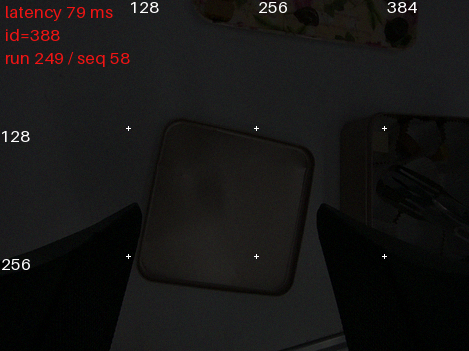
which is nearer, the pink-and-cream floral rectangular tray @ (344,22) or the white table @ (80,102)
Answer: The white table.
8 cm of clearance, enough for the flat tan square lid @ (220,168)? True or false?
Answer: False.
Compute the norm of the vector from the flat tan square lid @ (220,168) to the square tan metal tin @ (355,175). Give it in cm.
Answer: 16.1 cm.
